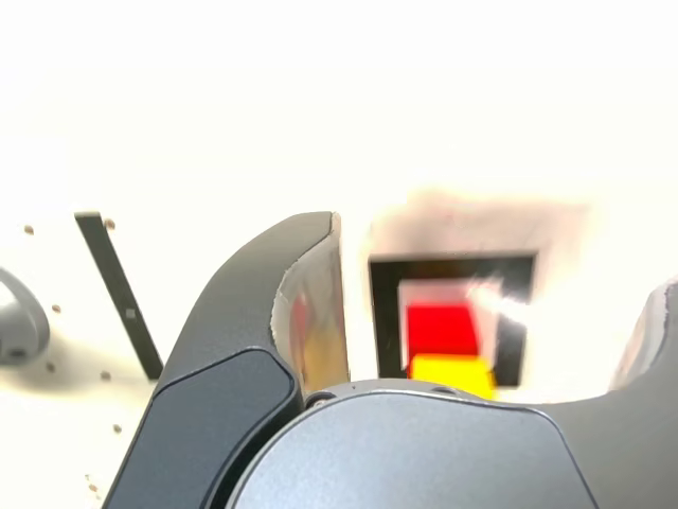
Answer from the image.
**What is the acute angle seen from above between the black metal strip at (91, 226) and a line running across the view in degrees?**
82 deg

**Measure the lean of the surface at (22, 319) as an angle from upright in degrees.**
66 deg

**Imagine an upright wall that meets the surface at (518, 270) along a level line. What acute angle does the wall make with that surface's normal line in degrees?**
0 deg

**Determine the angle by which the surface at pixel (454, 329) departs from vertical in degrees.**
2 deg

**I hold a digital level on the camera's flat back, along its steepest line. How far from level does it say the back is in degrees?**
29 deg

